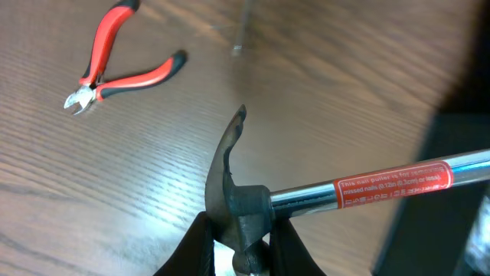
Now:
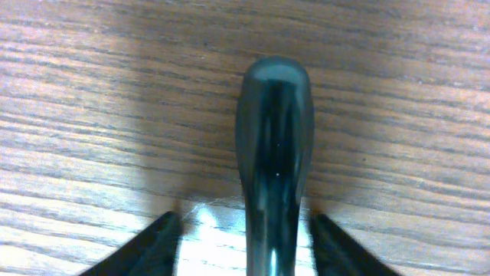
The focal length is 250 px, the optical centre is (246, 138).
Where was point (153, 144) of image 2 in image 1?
out of view
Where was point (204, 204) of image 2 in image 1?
out of view
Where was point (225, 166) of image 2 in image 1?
out of view
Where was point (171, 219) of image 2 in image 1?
on the gripper
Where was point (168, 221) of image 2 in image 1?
on the gripper
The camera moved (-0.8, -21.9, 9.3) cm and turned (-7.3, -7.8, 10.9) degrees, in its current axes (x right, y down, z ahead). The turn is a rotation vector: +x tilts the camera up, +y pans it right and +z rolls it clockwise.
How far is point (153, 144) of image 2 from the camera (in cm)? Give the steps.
Match in image 1: out of view, so can't triangulate
Depth ≈ 9.0 cm
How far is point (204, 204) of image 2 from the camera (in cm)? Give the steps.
Match in image 1: out of view, so can't triangulate
Depth ≈ 9.6 cm
